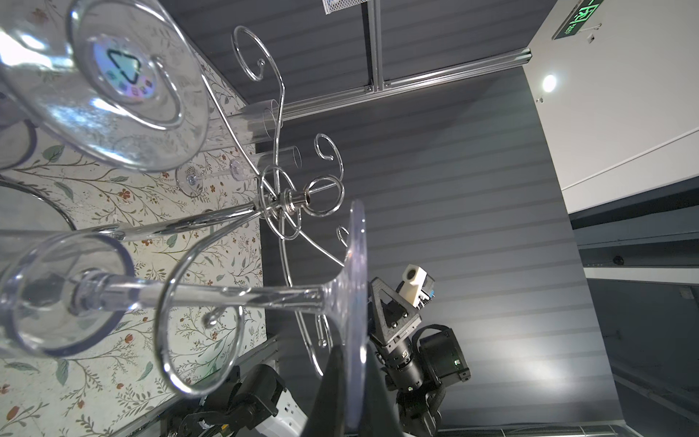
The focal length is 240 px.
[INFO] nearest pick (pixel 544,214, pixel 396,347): Pixel 396,347.
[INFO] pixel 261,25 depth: 613 mm.
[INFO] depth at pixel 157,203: 441 mm.
